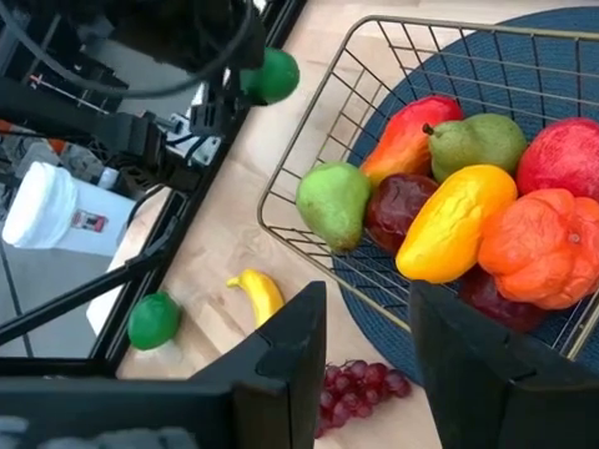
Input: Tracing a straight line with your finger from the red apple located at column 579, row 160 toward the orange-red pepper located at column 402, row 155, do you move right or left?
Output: left
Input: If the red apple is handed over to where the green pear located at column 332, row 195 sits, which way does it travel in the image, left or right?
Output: left
